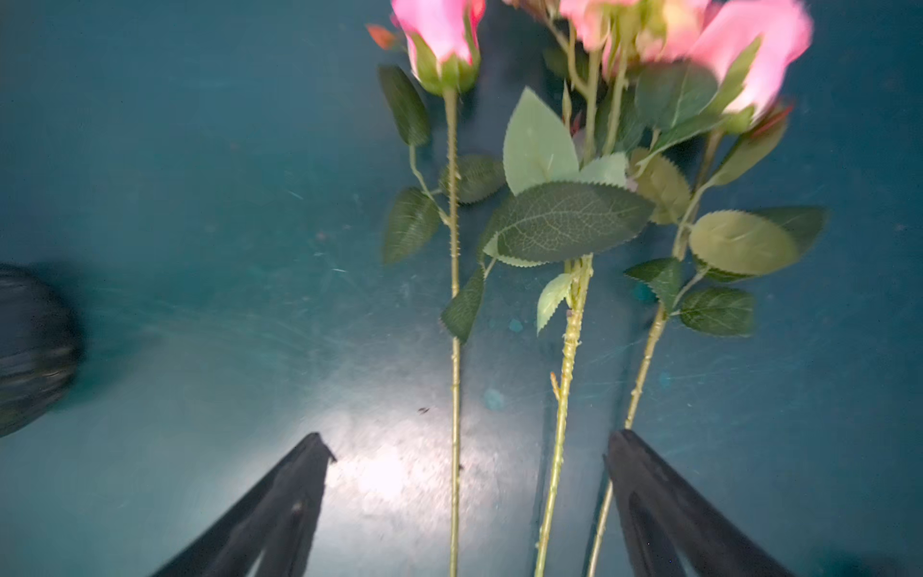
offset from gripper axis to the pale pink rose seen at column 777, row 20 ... 14.8 cm right, 12.1 cm up.
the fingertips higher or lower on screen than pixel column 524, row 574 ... Higher.
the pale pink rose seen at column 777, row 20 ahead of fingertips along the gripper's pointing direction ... 12.4 cm.
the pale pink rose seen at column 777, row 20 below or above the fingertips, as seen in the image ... Above.
